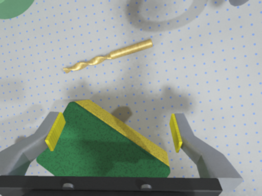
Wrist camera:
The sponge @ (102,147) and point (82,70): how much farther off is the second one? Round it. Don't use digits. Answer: four centimetres
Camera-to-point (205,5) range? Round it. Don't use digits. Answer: fifteen centimetres
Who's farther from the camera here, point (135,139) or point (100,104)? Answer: point (100,104)
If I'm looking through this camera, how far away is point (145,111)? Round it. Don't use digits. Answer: seventeen centimetres
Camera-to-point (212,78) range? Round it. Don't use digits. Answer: sixteen centimetres
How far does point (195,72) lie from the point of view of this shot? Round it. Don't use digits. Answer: sixteen centimetres
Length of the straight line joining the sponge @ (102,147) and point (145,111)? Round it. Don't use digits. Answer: six centimetres
